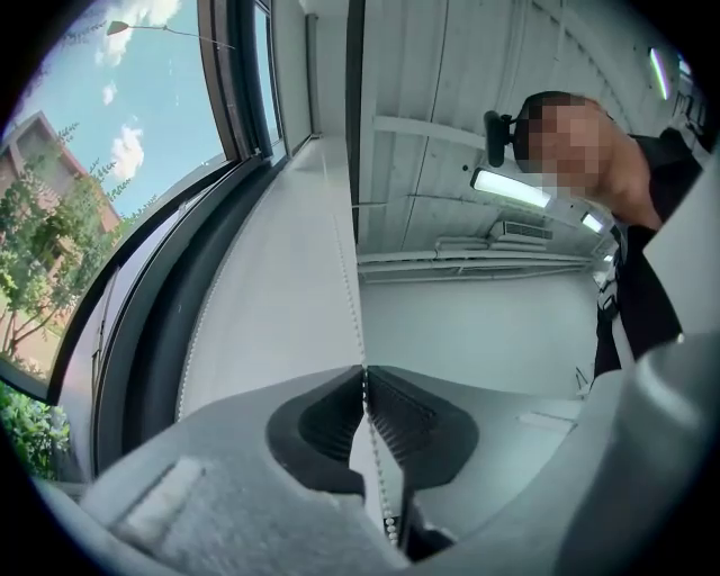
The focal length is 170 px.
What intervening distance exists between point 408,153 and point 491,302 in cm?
200.8

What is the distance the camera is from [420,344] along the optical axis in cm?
160.9

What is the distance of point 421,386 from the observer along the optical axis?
0.077 meters

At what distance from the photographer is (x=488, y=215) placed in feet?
5.328

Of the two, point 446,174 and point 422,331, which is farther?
point 422,331

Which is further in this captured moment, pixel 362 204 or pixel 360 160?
pixel 362 204

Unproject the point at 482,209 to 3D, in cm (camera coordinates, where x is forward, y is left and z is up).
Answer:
(156.5, -136.4, 86.1)

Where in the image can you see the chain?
[353,313]

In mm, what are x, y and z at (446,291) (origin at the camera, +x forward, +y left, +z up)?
(1984, -1074, -65)

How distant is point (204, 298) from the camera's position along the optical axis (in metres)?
0.192

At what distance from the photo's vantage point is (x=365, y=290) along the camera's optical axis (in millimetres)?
1948

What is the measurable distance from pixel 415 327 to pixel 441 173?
1.523 m

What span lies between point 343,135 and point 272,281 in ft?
3.622

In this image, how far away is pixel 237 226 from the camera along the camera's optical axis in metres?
0.273

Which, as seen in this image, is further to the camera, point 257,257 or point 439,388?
point 257,257

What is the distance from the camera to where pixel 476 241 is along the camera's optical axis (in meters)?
1.852

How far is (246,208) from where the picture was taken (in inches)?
11.70
